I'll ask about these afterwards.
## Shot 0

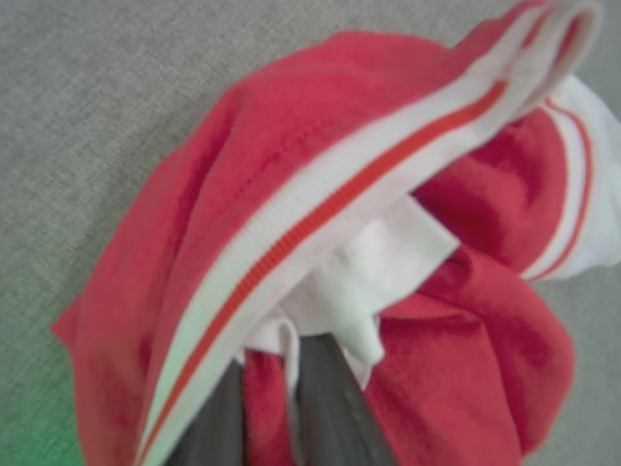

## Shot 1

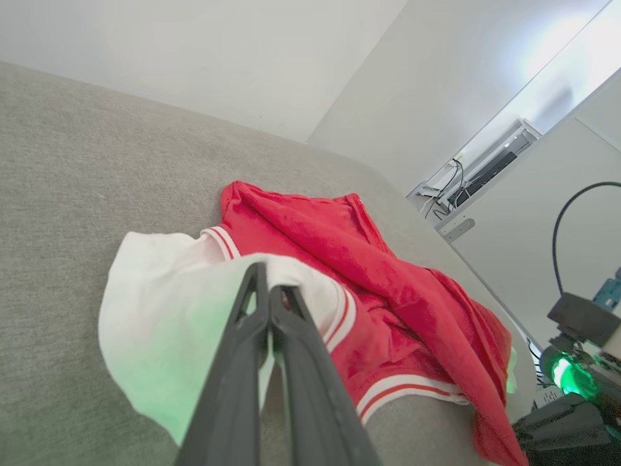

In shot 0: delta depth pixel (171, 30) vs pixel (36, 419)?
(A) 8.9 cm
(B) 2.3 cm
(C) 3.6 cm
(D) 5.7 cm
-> B
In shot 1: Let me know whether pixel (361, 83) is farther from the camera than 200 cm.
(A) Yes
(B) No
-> B
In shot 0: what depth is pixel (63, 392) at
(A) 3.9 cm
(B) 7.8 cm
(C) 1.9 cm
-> B
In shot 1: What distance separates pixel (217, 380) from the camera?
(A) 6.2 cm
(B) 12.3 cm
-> A
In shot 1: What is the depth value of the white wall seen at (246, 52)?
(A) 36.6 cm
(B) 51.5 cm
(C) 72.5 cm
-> B
